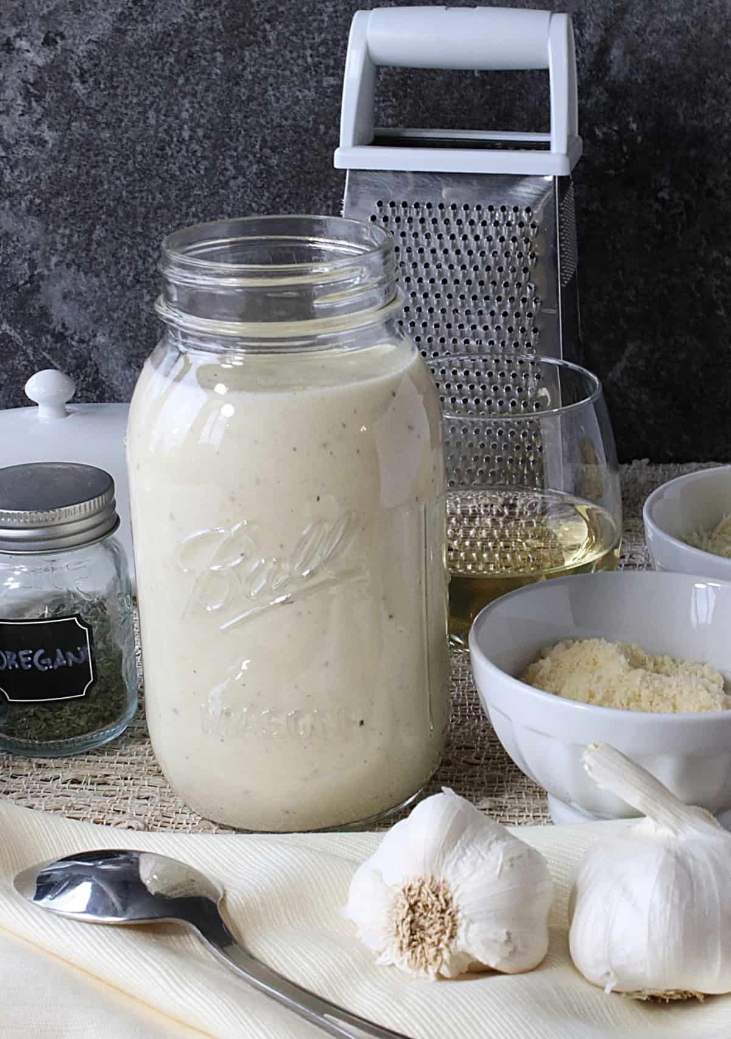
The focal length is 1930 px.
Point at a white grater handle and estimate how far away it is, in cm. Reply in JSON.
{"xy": [460, 53], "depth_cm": 73.8}
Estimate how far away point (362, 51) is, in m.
0.74
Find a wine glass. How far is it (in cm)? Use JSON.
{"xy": [523, 476], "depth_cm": 66.6}
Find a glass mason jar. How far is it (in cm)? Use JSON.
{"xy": [290, 528], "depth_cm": 54.9}
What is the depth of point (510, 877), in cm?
50.8
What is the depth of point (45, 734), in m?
0.63
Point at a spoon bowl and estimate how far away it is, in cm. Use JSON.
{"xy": [117, 887], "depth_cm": 52.5}
